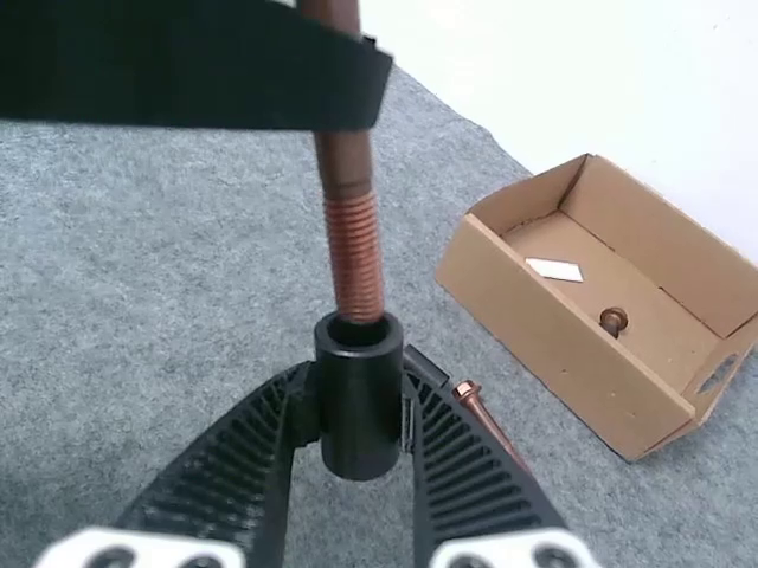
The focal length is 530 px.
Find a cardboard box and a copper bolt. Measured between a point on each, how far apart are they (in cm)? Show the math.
Cardboard box: at (643, 387), depth ≈ 31.4 cm
Copper bolt: at (467, 391), depth ≈ 33.3 cm
Difference in the image plane ≈ 10.0 cm
Depth difference = 33.3 - 31.4 = 1.9 cm
Distance = √(difference in the image plane² + depth difference²) = √(10.0² + 1.9²) = 10.2 cm
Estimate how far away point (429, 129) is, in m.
0.552
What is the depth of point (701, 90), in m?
0.420
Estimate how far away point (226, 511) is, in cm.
8.3
